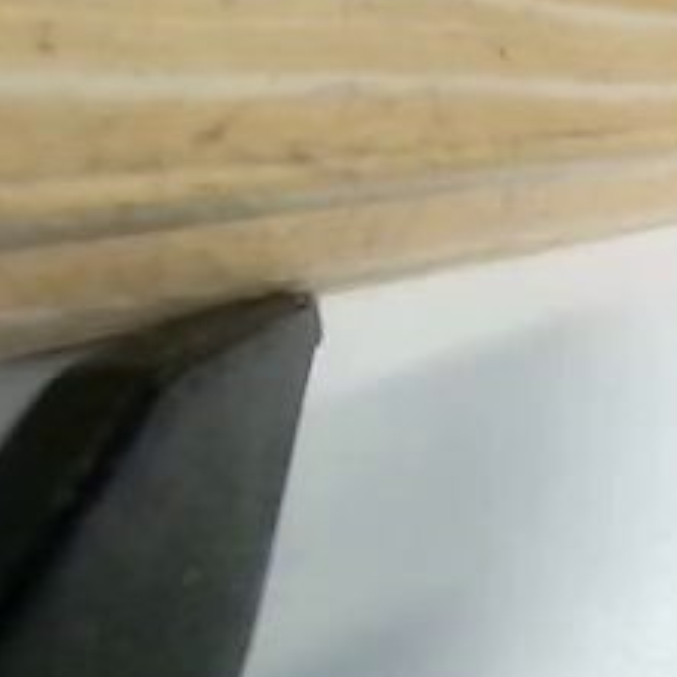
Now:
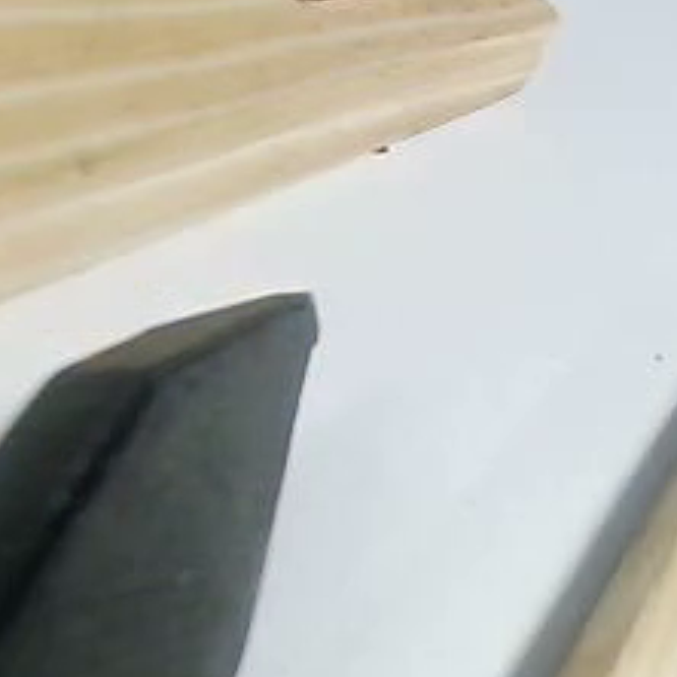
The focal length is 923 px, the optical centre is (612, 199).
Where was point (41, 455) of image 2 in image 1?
on the gripper
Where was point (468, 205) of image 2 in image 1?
out of view
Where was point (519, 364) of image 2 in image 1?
out of view
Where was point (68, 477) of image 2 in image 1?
on the gripper
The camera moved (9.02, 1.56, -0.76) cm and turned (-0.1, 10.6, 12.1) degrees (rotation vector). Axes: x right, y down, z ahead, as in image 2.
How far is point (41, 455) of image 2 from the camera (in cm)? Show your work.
Same point in image 1: it moves with the camera, so can't triangulate
Estimated depth: about 6.4 cm
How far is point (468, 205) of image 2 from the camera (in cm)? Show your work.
Same point in image 1: out of view, so can't triangulate
Estimated depth: about 20.9 cm
